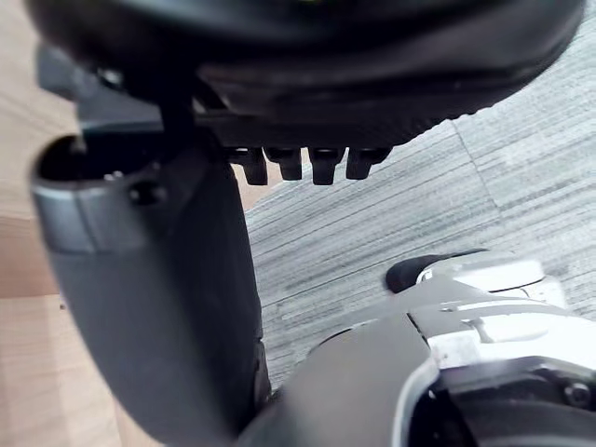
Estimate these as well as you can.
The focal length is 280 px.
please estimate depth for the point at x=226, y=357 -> around 6.3 cm
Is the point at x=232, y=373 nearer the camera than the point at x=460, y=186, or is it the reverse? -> the point at x=232, y=373
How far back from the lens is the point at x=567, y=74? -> around 50.5 cm
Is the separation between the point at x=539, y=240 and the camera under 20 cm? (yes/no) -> no
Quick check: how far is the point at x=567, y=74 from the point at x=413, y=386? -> around 70.8 cm
